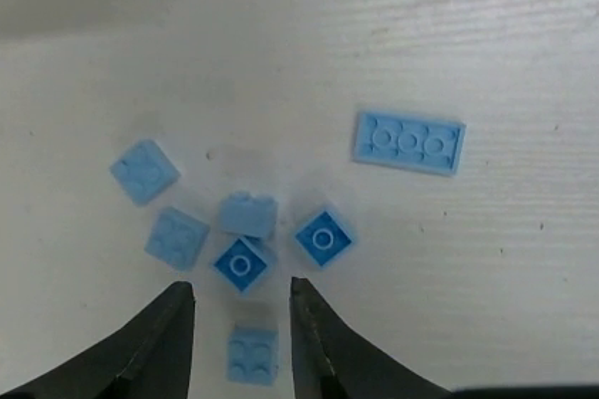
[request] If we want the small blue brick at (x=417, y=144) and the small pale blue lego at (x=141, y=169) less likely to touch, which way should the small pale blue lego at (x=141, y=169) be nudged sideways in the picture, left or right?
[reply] Left
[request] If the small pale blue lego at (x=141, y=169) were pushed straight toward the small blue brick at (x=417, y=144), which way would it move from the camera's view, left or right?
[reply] Right
